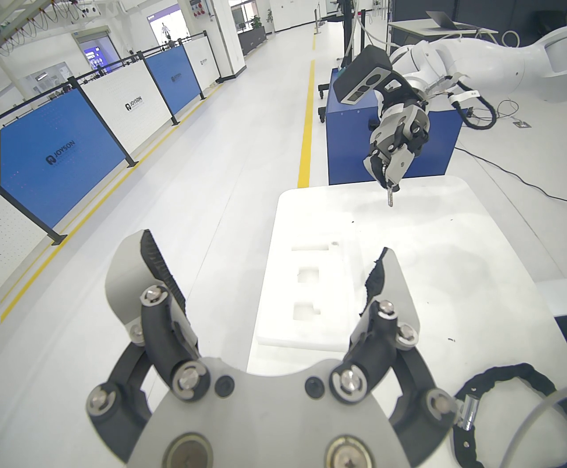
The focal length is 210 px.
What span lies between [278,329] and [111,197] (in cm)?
288.7

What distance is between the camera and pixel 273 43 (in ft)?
20.667

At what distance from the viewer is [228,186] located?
2034 mm

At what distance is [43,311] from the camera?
1.477 meters

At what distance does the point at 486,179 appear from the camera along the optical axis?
140.1 centimetres

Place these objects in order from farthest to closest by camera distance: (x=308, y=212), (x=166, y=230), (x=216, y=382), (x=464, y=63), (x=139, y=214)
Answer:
(x=139, y=214) > (x=166, y=230) > (x=308, y=212) > (x=464, y=63) > (x=216, y=382)

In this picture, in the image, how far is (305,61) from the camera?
473.4 cm

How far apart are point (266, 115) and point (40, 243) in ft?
10.364

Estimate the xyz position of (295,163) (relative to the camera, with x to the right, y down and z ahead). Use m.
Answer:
(0.232, -0.720, 2.050)

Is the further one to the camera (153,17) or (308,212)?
(153,17)

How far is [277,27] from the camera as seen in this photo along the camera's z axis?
617.9 cm

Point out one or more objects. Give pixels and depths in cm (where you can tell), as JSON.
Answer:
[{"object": "blue cabinet", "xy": [350, 145], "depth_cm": 71.9}, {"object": "foam tray", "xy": [310, 288], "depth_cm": 47.3}, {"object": "lock", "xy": [501, 399]}]

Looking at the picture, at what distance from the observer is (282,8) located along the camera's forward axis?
5837mm

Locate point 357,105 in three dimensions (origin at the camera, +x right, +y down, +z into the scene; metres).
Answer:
(0.277, -0.423, 0.661)

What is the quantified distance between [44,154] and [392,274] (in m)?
3.198

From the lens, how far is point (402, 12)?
2.522 metres

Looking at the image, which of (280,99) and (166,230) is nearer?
(166,230)

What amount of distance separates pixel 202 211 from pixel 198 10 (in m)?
5.485
